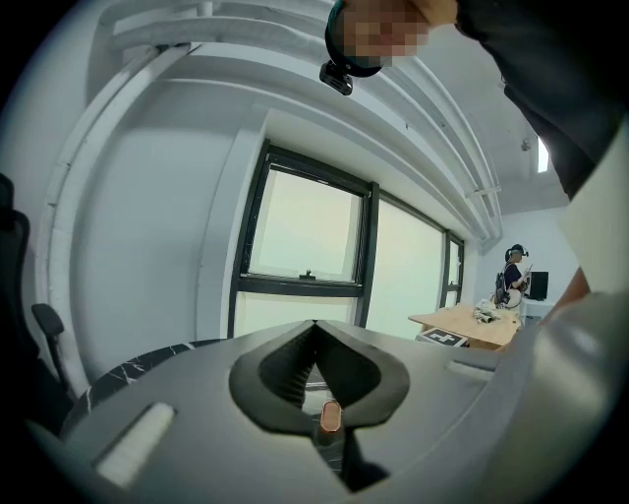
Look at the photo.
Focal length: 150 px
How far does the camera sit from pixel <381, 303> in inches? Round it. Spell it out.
forty-nine inches

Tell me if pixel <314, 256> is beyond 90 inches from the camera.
no

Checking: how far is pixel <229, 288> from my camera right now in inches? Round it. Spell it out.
twenty-seven inches

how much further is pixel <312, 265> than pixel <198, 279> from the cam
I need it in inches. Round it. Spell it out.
twenty-two inches

